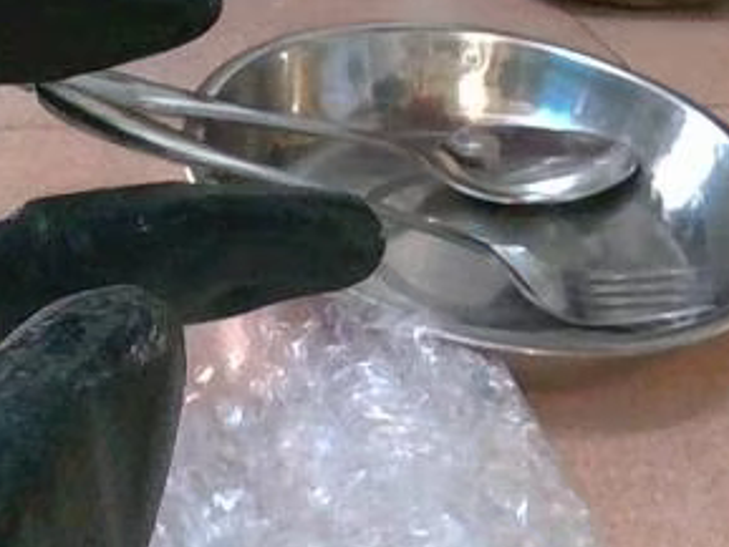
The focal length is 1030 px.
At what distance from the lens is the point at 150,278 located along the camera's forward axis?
17.1cm

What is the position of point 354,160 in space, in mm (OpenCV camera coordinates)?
(-3, -33, 298)

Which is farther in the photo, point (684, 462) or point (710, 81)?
point (710, 81)

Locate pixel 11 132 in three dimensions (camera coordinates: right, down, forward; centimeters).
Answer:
(-10.4, -4.2, 31.2)

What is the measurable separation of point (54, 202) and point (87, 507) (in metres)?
0.099

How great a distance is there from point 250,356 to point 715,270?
13.4 cm

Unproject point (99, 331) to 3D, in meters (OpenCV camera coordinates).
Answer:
(-0.022, 0.005, 0.088)

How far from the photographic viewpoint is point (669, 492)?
0.221 meters

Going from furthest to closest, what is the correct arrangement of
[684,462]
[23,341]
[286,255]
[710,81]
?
[710,81] → [684,462] → [286,255] → [23,341]

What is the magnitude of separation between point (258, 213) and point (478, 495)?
63mm

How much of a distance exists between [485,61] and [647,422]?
0.138m

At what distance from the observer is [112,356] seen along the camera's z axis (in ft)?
0.285

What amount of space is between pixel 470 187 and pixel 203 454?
0.490 ft

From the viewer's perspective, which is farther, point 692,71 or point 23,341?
point 692,71

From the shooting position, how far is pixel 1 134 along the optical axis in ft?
1.019

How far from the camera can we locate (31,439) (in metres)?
0.071

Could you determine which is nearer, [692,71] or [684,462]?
[684,462]

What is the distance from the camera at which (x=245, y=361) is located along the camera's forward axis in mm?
197

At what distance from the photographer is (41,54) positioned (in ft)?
0.727

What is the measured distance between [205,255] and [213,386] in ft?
0.092

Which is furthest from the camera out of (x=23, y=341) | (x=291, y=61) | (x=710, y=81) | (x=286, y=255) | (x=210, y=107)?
(x=710, y=81)

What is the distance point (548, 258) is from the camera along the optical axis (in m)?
0.283

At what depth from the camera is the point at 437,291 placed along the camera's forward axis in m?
0.267
